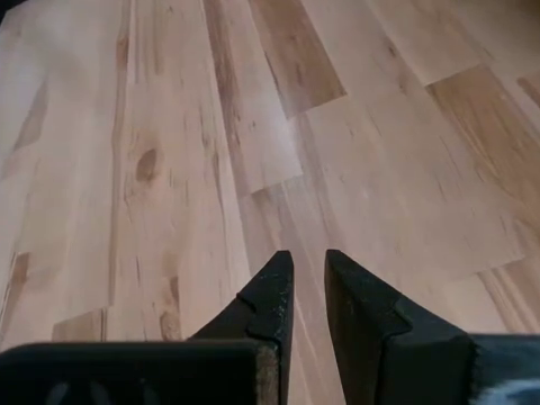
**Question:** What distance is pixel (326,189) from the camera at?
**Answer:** 21.1 centimetres.

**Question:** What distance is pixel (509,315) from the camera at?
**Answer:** 15.0 centimetres.

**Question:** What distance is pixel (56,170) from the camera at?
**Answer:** 31.0 centimetres.

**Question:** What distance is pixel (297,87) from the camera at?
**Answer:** 26.3 centimetres.

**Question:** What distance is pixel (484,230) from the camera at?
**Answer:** 17.0 centimetres.

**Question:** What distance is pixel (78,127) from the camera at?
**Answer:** 33.4 centimetres.

